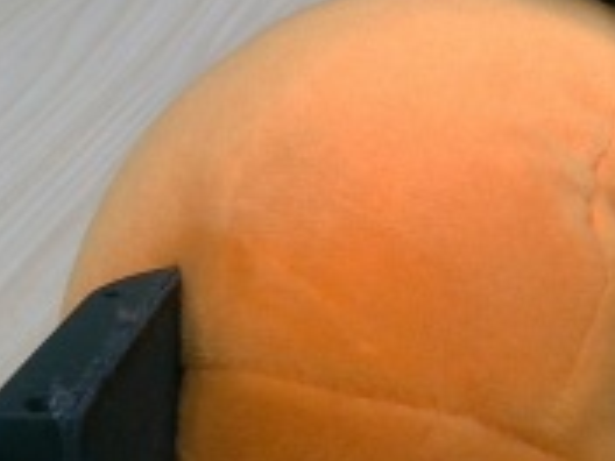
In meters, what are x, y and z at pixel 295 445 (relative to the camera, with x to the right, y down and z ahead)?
(-0.001, 0.024, 0.082)

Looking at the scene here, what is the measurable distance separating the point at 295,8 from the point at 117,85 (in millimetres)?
77

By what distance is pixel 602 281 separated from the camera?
0.267ft

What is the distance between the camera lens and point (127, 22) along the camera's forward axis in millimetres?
330

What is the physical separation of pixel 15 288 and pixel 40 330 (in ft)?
0.069

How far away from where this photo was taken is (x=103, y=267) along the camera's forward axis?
3.93 inches

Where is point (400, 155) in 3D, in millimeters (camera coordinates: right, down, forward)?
(11, -8, 86)

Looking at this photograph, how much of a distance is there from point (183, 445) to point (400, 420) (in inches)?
0.98

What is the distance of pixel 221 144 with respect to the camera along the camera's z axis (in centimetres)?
9.4

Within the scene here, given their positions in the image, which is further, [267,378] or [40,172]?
[40,172]

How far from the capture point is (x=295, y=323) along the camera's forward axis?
8.4cm

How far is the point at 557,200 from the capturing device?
0.083 meters

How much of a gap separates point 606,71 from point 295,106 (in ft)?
0.126

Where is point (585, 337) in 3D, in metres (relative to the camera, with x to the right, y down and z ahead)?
(0.030, 0.012, 0.080)

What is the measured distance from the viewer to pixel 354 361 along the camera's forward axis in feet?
0.269

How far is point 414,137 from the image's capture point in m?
0.086

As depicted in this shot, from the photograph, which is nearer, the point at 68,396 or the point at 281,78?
the point at 68,396

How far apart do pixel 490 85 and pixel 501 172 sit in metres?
0.011

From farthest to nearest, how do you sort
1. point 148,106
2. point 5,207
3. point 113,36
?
point 113,36
point 148,106
point 5,207

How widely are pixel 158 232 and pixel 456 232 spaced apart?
0.037 metres

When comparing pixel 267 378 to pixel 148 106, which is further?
pixel 148 106

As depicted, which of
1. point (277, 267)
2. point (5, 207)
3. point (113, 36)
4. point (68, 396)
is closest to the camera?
point (68, 396)

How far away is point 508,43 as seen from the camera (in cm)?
9.2
